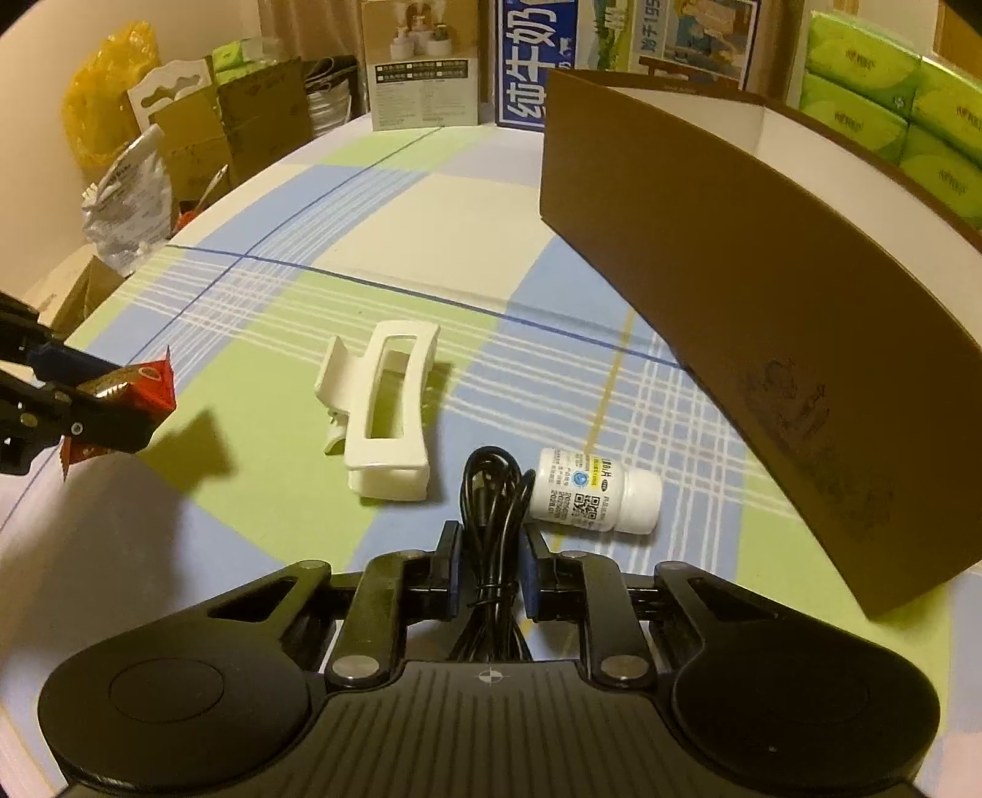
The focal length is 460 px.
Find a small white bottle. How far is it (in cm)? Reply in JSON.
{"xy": [595, 491], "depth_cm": 15.8}
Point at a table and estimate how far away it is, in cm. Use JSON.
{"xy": [429, 215], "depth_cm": 33.4}
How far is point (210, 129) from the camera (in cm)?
77.8
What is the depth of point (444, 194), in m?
0.357
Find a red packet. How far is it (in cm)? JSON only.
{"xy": [156, 383], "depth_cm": 15.4}
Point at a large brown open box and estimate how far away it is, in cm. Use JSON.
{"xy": [736, 294], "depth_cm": 17.8}
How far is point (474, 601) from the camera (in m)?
0.128
